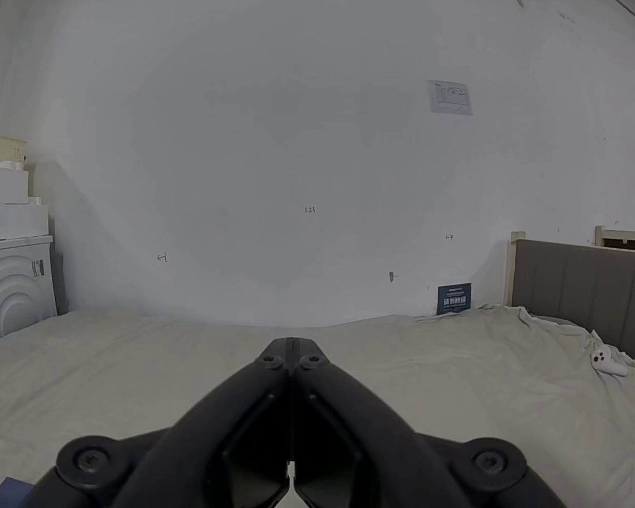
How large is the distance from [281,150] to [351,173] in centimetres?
29.9

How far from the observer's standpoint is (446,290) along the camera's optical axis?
1.221m

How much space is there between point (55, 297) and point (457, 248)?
1911mm

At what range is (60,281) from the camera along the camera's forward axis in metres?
1.114

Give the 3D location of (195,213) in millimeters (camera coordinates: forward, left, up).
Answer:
(1115, 501, 161)

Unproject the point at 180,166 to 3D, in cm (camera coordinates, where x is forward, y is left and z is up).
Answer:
(108.4, 57.2, 36.0)

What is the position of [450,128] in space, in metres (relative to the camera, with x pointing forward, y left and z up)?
(1.134, -0.609, 0.539)

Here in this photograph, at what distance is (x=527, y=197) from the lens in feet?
3.930

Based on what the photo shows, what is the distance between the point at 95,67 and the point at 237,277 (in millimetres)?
1326

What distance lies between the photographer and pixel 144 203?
1096mm

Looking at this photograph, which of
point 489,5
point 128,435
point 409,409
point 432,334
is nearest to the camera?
point 128,435

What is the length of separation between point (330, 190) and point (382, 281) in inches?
17.10

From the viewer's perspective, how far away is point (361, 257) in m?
1.178

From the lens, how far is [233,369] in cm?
75.5

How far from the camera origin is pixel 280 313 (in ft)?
3.882

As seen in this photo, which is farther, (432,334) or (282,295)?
(282,295)

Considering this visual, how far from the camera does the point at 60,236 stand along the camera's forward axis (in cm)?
108.8

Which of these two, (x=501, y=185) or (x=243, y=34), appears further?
(x=501, y=185)

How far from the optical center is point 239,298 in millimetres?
1167

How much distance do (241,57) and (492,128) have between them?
3.990 ft

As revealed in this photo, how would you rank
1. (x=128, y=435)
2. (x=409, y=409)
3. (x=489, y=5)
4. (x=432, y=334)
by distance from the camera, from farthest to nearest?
(x=489, y=5) → (x=432, y=334) → (x=409, y=409) → (x=128, y=435)

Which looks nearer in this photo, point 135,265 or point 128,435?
point 128,435

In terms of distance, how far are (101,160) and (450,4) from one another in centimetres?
196.4
